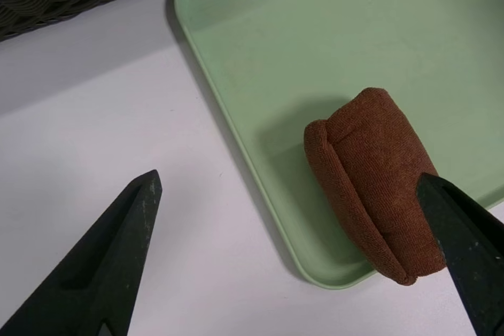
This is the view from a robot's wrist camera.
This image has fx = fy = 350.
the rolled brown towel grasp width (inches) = 2.8
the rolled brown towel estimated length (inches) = 4.7
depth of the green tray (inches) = 11.2
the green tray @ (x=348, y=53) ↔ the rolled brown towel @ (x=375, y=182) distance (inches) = 5.1
